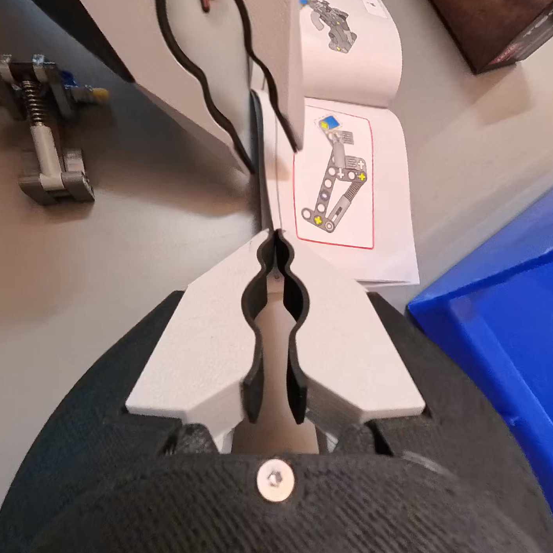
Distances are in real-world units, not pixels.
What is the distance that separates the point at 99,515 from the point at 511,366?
167 millimetres

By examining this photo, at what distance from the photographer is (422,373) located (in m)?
0.072

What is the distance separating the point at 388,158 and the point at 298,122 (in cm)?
9.5

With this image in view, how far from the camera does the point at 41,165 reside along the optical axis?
0.441 feet

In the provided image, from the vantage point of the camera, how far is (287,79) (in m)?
0.127

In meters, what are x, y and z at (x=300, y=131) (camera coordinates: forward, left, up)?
(0.150, -0.012, 0.071)

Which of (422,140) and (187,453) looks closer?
(187,453)

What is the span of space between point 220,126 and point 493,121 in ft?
0.818

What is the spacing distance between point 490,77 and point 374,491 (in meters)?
0.351

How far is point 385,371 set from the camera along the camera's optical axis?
2.86 inches

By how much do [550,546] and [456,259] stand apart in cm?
19.7

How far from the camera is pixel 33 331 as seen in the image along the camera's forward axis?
14.4 cm

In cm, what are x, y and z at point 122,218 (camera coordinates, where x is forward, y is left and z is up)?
(16.3, 8.0, 3.1)

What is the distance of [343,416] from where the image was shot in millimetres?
68

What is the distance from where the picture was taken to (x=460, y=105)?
0.829 ft

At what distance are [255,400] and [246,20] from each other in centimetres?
13.4

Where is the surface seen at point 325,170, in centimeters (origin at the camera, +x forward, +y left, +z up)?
(19.2, -3.0, 6.6)

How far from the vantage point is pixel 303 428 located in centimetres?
16.8

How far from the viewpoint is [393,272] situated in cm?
20.1
